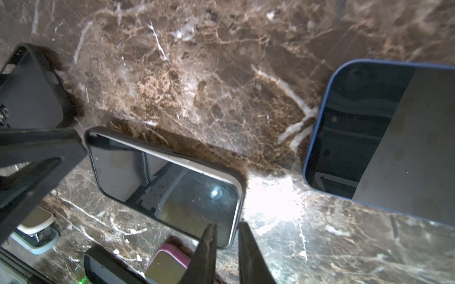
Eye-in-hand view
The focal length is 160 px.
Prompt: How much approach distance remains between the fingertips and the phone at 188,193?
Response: about 0.038 m

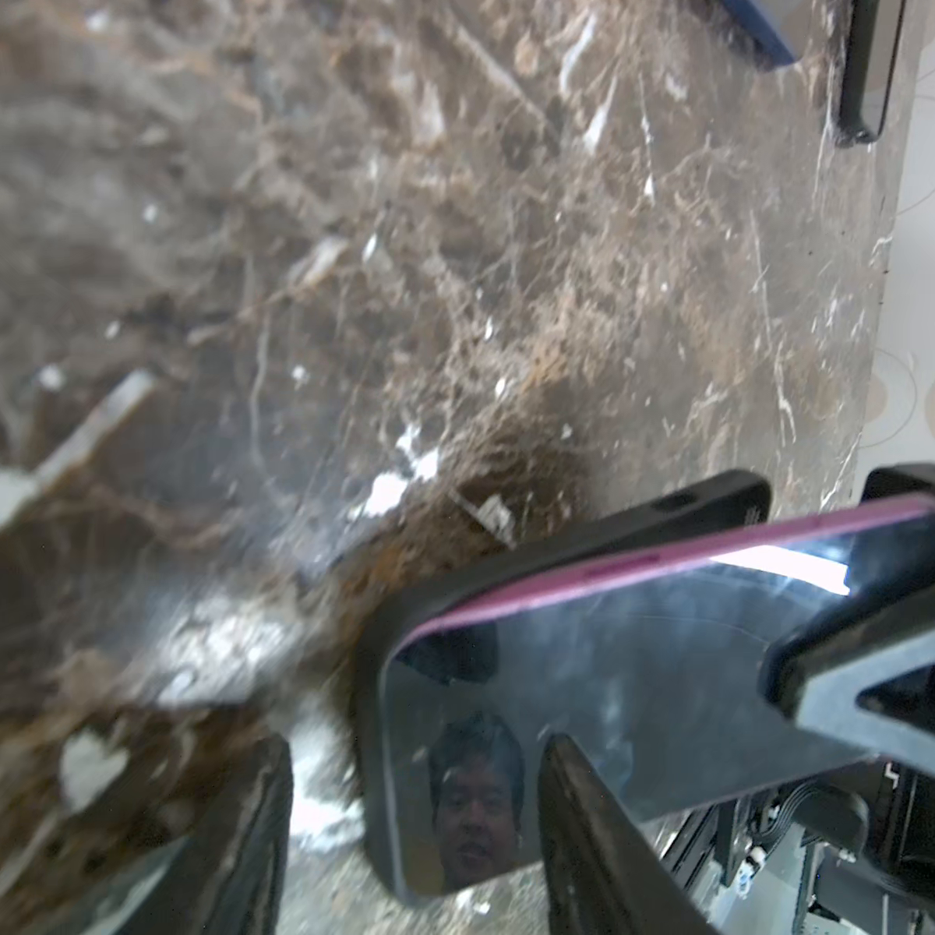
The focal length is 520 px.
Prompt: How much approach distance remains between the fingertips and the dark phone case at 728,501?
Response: about 0.064 m

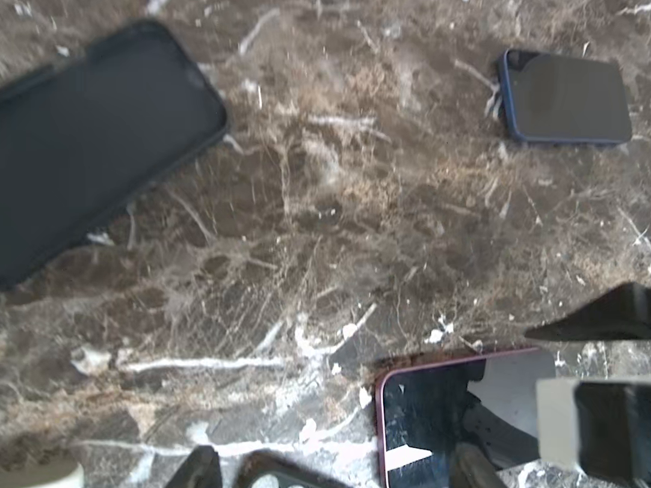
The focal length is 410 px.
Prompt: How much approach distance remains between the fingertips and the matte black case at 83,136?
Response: about 0.150 m

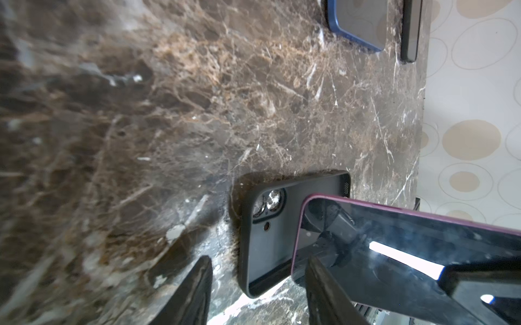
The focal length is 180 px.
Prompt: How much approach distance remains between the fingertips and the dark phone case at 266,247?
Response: about 0.037 m

